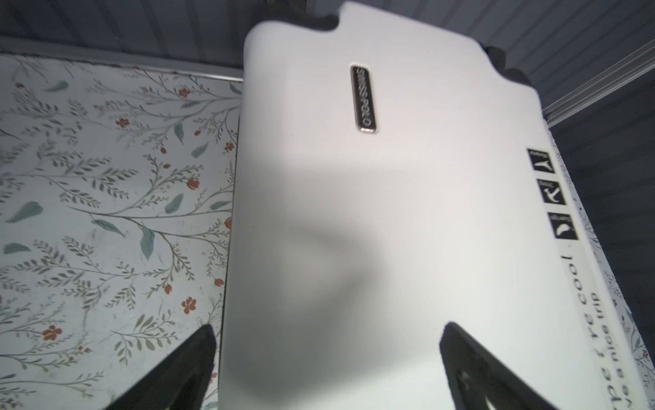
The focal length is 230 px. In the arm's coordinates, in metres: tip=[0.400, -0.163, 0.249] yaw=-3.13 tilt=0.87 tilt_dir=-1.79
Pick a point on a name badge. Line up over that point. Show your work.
Name badge: pixel (363, 97)
Where the gripper would land: (314, 331)
Gap right in the picture ≈ 0.034 m
Gap up in the picture ≈ 0.143 m
Picture right, in the arm's axes = (cos(yaw), sin(yaw)) = (cos(-3.13), sin(-3.13)) = (-1.000, -0.012)
Picture up, in the arm's axes = (-sin(yaw), cos(yaw)) = (0.012, -1.000)
Move = gap right · picture right + gap up · picture up = 0.034 · (-1.000, -0.012) + 0.143 · (0.012, -1.000) = (-0.032, -0.143) m
New position = tip + move = (0.400, -0.163) + (-0.032, -0.143) = (0.368, -0.306) m
Distance to move = √((-0.032)² + (-0.143)²) = 0.147 m
Lined up already (within 0.02 m)? 0.147 ≥ 0.02, so no
